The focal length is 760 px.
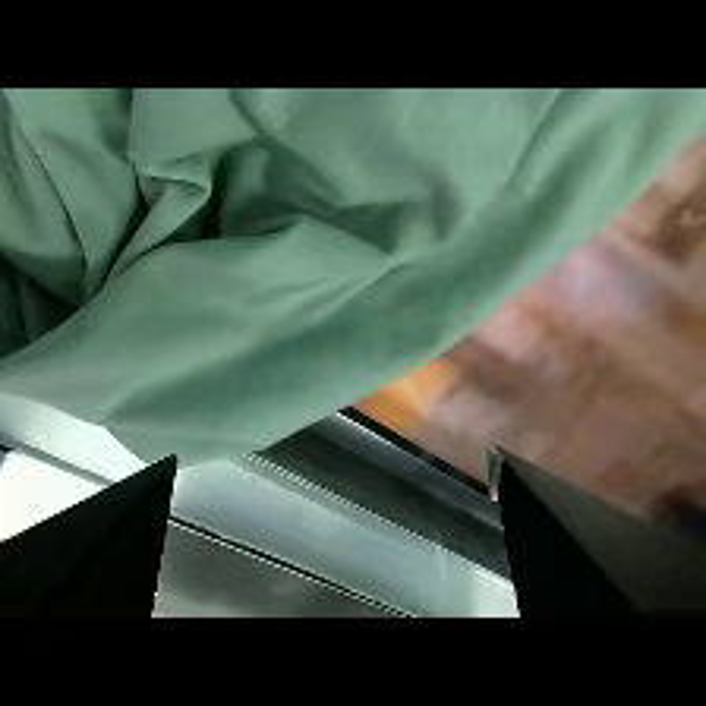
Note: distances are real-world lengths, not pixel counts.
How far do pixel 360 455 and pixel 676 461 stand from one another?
152mm

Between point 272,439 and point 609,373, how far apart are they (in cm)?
14.2

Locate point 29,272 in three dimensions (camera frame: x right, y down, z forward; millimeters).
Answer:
(-96, -30, 242)

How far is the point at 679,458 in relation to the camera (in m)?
0.348

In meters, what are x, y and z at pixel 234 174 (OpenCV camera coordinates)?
(-0.030, -0.060, 0.240)

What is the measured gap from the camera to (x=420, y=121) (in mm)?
235

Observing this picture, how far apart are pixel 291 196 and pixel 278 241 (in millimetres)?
15

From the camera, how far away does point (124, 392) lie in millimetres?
262

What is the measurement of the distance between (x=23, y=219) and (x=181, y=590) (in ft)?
0.569

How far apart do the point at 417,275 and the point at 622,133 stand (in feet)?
0.270

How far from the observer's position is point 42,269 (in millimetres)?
243

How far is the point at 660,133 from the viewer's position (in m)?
0.255

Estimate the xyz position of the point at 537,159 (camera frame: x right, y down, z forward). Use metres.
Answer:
(0.070, -0.069, 0.254)

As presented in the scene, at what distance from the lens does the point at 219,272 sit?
0.245 m

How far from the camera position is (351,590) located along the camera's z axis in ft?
1.147

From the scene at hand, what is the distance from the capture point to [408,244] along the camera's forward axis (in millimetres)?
257

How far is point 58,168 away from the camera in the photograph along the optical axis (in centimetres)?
22.8

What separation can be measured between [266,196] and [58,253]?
0.225 feet
